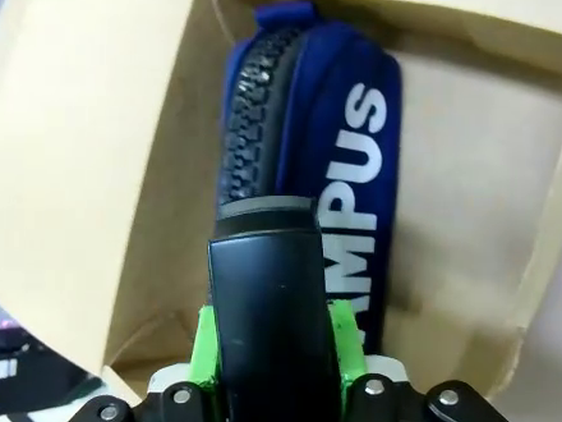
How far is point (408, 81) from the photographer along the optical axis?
0.776 feet

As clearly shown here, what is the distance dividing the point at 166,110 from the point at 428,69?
0.137 metres

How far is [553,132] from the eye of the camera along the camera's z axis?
0.636 ft

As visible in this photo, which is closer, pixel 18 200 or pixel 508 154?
pixel 508 154

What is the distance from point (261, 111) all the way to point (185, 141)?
7.5cm

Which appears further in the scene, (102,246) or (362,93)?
(102,246)

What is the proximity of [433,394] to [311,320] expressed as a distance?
3.5 cm

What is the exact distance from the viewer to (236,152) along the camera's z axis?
0.606 ft

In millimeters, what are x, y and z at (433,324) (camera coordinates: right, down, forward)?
(78, 57, 225)

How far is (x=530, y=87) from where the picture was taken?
20.0 centimetres

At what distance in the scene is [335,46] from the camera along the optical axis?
18.8 centimetres

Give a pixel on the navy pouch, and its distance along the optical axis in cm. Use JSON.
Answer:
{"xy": [358, 146], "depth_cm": 21.7}

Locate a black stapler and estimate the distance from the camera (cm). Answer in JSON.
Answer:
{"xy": [271, 273], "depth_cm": 11.1}

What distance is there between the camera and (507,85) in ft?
0.677

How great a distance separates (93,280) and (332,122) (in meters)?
0.154

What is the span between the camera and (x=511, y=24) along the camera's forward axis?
135mm

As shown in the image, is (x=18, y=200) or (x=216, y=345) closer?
(x=216, y=345)

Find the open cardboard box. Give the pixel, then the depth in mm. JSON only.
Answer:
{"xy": [51, 146], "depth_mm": 262}

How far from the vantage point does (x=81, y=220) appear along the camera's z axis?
0.248 metres

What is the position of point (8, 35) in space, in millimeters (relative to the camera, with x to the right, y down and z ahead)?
(-204, -135, 294)
